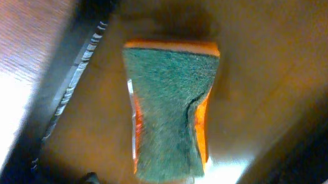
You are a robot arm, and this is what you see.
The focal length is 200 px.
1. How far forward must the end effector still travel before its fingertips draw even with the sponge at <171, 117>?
Around 5.0 centimetres forward.
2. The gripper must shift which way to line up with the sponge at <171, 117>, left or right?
Hmm, left.
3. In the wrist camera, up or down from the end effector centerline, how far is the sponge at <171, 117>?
About 0.9 centimetres up.
